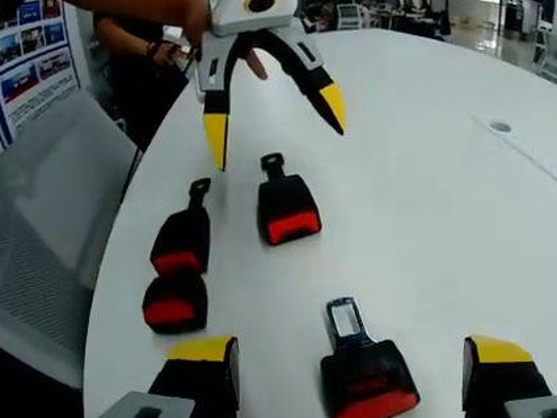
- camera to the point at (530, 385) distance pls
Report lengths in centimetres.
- about 4.4 centimetres
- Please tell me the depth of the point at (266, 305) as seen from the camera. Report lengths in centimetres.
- about 20.8 centimetres
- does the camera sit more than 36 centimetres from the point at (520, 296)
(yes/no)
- no
